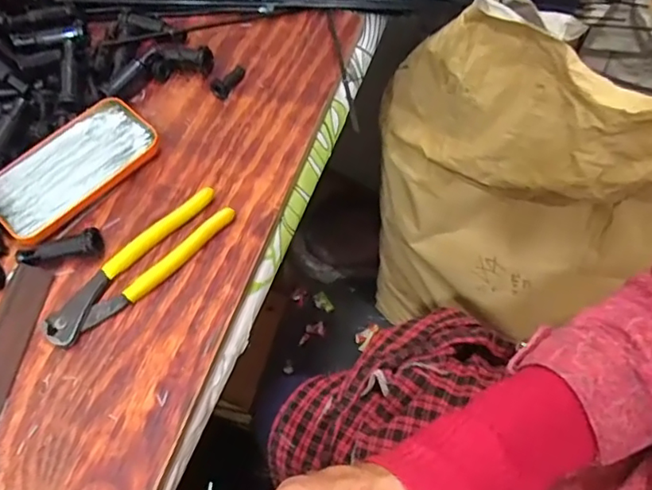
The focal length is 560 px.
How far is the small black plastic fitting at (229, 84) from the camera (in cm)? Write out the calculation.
Edge pixels: (241, 65), (215, 95)
Real size parallel to the image plane ≈ 3.7 cm
Size in the image = √((241 − 215)² + (95 − 65)²) = 40 px
Distance from the camera = focal length × real size ÷ size in the image = 560 × 3.7 ÷ 40 = 51.8 cm
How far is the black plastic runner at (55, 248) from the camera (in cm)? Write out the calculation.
Edge pixels: (16, 260), (103, 239)
Real size parallel to the image plane ≈ 7.1 cm
Size in the image = √((103 − 16)² + (260 − 239)²) = 89 px
Distance from the camera = focal length × real size ÷ size in the image = 560 × 7.1 ÷ 89 = 44.7 cm
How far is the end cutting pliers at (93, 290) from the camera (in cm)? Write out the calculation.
Edge pixels: (207, 186), (53, 345)
Real size parallel to the image plane ≈ 17.4 cm
Size in the image = √((207 − 53)² + (345 − 186)²) = 221 px
Distance from the camera = focal length × real size ÷ size in the image = 560 × 17.4 ÷ 221 = 44.1 cm
